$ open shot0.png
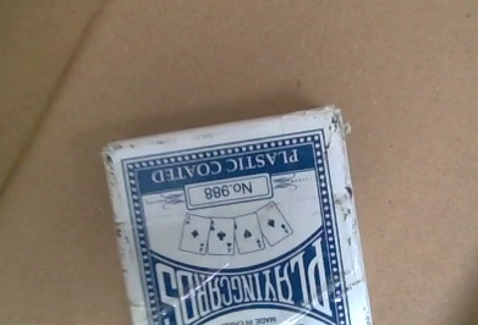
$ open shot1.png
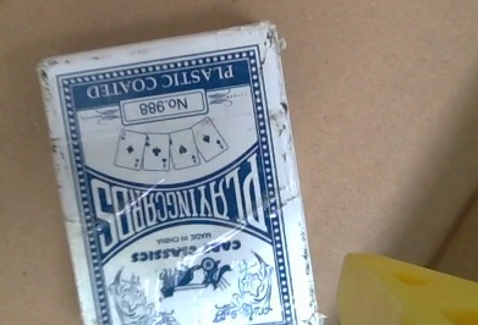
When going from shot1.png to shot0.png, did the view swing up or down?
up
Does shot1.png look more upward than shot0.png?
no
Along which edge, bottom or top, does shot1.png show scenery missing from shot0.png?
bottom
